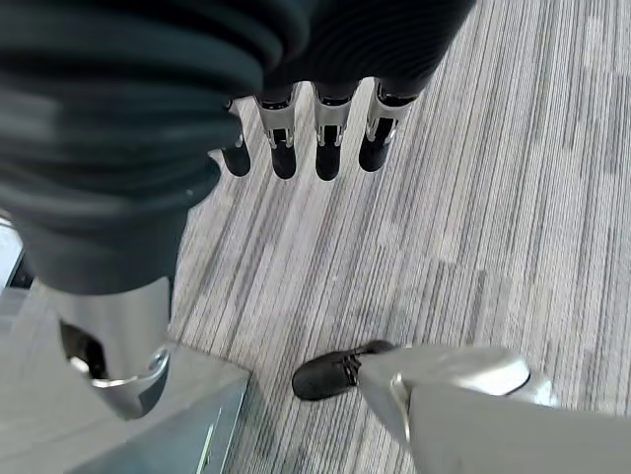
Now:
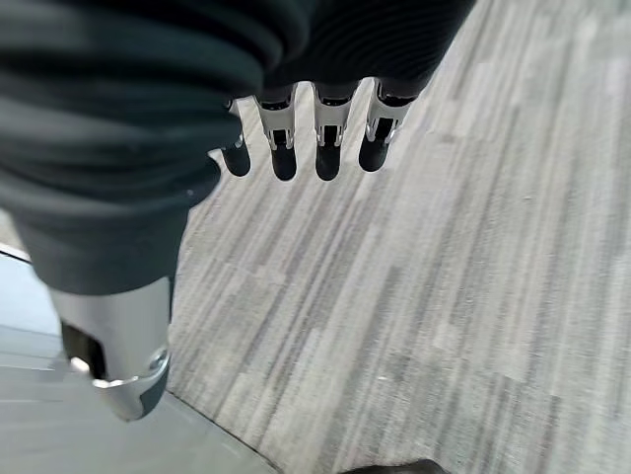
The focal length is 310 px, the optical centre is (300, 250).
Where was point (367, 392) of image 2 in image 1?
[323, 292]
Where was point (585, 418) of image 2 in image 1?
[505, 285]
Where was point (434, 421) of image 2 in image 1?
[382, 306]
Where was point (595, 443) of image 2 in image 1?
[515, 304]
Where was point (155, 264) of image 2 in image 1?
on the gripper
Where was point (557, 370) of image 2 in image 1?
[483, 249]
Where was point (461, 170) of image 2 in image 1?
hidden
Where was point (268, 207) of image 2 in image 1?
hidden
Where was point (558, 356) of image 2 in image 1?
[483, 237]
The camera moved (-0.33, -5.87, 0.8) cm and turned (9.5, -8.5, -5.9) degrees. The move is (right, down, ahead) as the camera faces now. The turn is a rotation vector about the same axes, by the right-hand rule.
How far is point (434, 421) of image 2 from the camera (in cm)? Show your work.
Same point in image 1: (382, 306)
Lens distortion: small
With the camera's turn undone = (382, 306) rotated by (-9.5, 8.5, 5.9) degrees = (429, 378)
Shift in y = 378 - 421 = -43 px
Pixels from centre = 378 - 250 = 128 px
Depth = (focal length * move down - pixels from centre * move ahead) / shift = (310 * (-5.87) - 128 * 0.8) / (-43) = (-1819.7 - 102.4) / (-43) = -1922.1 / (-43) = 44.7 cm
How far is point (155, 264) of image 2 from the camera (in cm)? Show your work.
Same point in image 1: it moves with the camera, so can't triangulate
Depth by eye ≈ 6.5 cm
